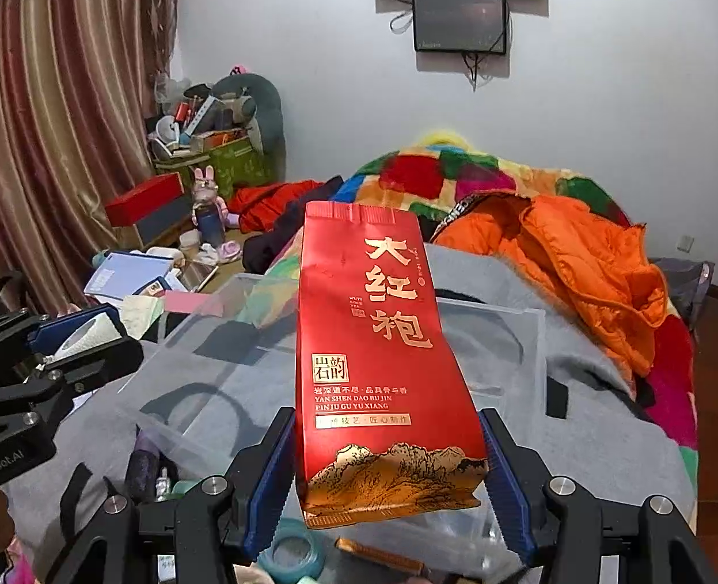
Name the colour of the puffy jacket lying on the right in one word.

Orange

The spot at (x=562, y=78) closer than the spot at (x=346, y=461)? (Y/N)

N

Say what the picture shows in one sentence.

A robotic gripper is holding up a packet with Chinese characters over a clear plastic container in a messy room.

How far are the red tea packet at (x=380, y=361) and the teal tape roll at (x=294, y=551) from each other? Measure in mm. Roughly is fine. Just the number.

150

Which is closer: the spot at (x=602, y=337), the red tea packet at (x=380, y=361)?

red tea packet at (x=380, y=361)

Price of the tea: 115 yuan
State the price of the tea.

The tea costs 115 yuan.

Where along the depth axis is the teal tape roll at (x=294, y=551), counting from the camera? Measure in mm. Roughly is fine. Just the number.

166

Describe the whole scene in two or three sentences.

A black gripper with blue pads holds a shiny packet with Chinese writing above a clear plastic container in a cluttered room. Behind it are grey fabric, a bright orange jacket and a multicoloured patchwork cover. Striped curtains hang on the left, near a pile of assorted belongings, and a dark screen is mounted on the pale wall.

